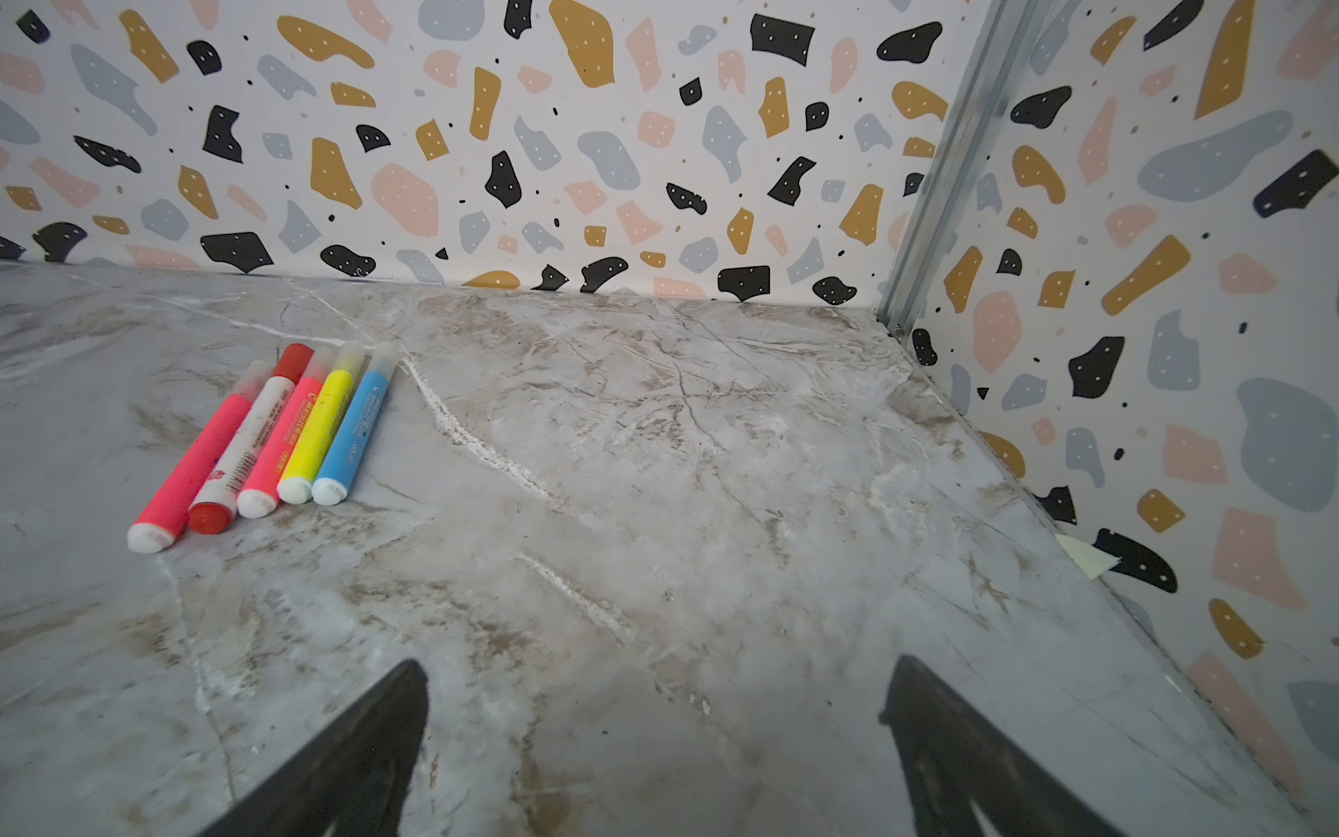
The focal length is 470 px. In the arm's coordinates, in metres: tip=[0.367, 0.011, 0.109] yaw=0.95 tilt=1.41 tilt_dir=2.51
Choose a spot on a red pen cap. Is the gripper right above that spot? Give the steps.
Red pen cap: pixel (295, 360)
Spot straight below the gripper: below the image
Gap right in the image: about -0.231 m
Gap up in the image: about 0.227 m
Image right, in the arm's axes = (cos(yaw), sin(yaw)) = (cos(0.95), sin(0.95)) = (0.582, 0.813)
Image up, in the arm's axes = (-sin(yaw), cos(yaw)) = (-0.813, 0.582)
Move = gap right * image right + gap up * image up = -0.231 * (0.582, 0.813) + 0.227 * (-0.813, 0.582) = (-0.319, -0.056) m
Target = tip + move = (0.367, 0.011) + (-0.319, -0.056) = (0.048, -0.045) m
Length of the move = sqrt((-0.319)^2 + (-0.056)^2) = 0.324 m
Lined up (within 0.02 m)? 0.324 >= 0.02, so no
